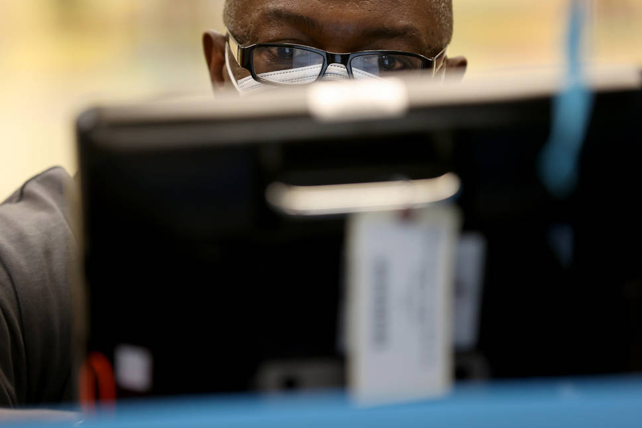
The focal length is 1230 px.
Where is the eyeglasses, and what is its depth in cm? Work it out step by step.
Location: (318, 62)
Edge pixels: (237, 60), (444, 65)
Apparent size = √((444 - 237)² + (65 - 60)²) = 207 px
Real size ≈ 15.0 cm
Distance = focal length · real size / apparent size = 1230 · 15.0 / 207 = 89.1 cm
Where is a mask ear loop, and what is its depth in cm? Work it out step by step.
Location: (229, 68)
Edge pixels: (225, 40), (239, 93)
Apparent size = √((239 - 225)² + (93 - 40)²) = 55 px
Real size ≈ 4.5 cm
Distance = focal length · real size / apparent size = 1230 · 4.5 / 55 = 100.6 cm
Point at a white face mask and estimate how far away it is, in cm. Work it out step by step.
Location: (292, 76)
Edge pixels: (229, 77), (379, 76)
Apparent size = √((379 - 229)² + (77 - 76)²) = 150 px
Real size ≈ 10.6 cm
Distance = focal length · real size / apparent size = 1230 · 10.6 / 150 = 86.9 cm
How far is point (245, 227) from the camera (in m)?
0.572
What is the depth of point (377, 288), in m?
0.564
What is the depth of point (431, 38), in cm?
98.3
